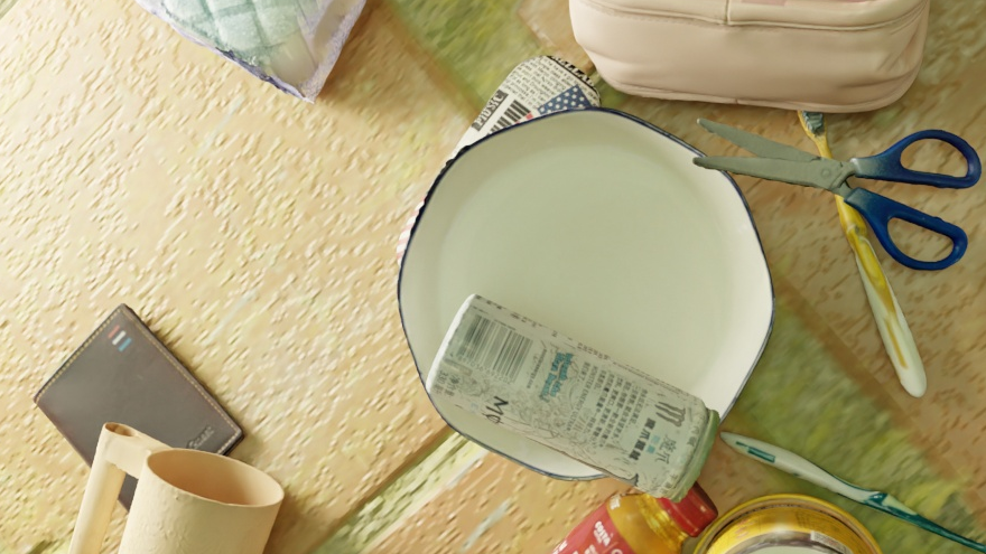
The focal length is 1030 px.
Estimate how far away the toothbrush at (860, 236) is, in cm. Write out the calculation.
Opposite edges: (805, 111), (919, 396)
True span parallel to the image plane ≈ 17.5 cm
Span in pixels = √((919 − 805)² + (396 − 111)²) = 307 px
Distance from the camera = focal length × true span ÷ span in pixels = 1030 × 17.5 ÷ 307 = 58.7 cm
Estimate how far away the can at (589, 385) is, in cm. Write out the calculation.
Opposite edges: (442, 342), (705, 460)
True span parallel to the image plane ≈ 15.2 cm
Span in pixels = √((705 − 442)² + (460 − 342)²) = 288 px
Distance from the camera = focal length × true span ÷ span in pixels = 1030 × 15.2 ÷ 288 = 54.4 cm
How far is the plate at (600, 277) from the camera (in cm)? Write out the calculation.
Opposite edges: (396, 293), (772, 293)
True span parallel to the image plane ≈ 21.3 cm
Span in pixels = 772 − 396 = 376 px
Distance from the camera = focal length × true span ÷ span in pixels = 1030 × 21.3 ÷ 376 = 58.3 cm
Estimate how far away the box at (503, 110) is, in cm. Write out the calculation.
Opposite edges: (397, 249), (599, 92)
True span parallel to the image plane ≈ 15.4 cm
Span in pixels = √((599 − 397)² + (249 − 92)²) = 256 px
Distance from the camera = focal length × true span ÷ span in pixels = 1030 × 15.4 ÷ 256 = 62.0 cm
